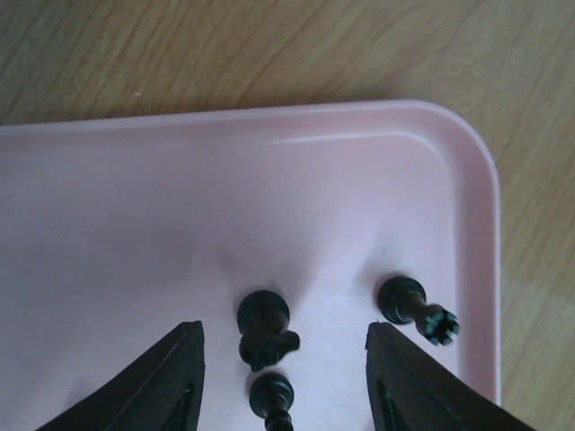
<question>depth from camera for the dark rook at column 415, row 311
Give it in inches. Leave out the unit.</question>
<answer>4.4</answer>
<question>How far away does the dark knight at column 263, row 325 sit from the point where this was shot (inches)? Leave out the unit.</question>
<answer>4.1</answer>
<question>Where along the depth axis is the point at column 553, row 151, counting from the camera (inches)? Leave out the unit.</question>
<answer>5.4</answer>
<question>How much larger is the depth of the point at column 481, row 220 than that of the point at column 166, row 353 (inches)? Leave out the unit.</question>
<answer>2.0</answer>
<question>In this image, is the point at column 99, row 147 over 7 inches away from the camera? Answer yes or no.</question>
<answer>No.</answer>
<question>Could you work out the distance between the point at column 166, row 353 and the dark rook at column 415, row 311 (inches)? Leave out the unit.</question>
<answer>3.0</answer>
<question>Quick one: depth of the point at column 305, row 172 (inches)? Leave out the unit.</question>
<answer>4.6</answer>
